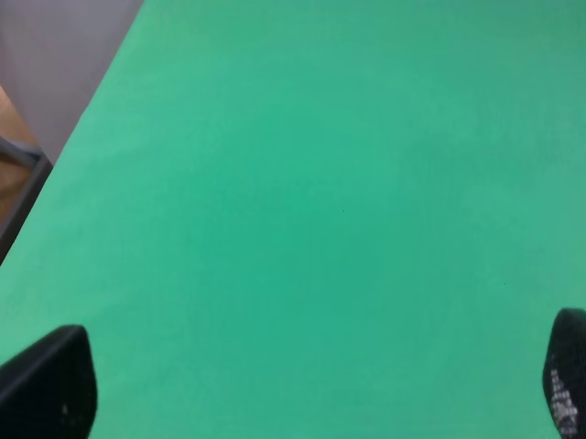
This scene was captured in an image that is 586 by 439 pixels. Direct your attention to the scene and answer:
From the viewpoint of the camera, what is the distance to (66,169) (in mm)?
484

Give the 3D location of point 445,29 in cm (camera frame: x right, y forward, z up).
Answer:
(15.9, 58.1, 19.3)

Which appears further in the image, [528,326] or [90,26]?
[90,26]

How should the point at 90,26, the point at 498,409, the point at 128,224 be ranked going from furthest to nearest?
the point at 90,26 > the point at 128,224 > the point at 498,409

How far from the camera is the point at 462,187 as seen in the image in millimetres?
459

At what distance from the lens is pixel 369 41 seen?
57.6 cm

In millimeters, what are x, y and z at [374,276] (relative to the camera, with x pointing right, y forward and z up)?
(60, 409, -45)

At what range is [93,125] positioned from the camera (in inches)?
20.36

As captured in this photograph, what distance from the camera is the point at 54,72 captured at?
2.574 ft

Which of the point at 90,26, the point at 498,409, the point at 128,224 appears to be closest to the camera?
the point at 498,409

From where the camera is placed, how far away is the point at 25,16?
2.338 ft

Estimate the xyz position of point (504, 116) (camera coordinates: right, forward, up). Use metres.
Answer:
(0.191, 0.506, 0.090)

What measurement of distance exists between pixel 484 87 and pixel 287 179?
0.705ft

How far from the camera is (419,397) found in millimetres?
354

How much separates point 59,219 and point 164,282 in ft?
0.363

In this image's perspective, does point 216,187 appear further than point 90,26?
No

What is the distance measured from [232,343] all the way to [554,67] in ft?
1.334

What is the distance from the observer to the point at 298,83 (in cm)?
54.3

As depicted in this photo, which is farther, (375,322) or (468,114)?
(468,114)

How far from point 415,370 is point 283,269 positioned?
0.117 m

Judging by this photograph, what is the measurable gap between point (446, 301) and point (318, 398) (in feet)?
0.378

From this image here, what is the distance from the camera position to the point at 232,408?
35.2cm

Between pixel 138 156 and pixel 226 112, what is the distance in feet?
0.299
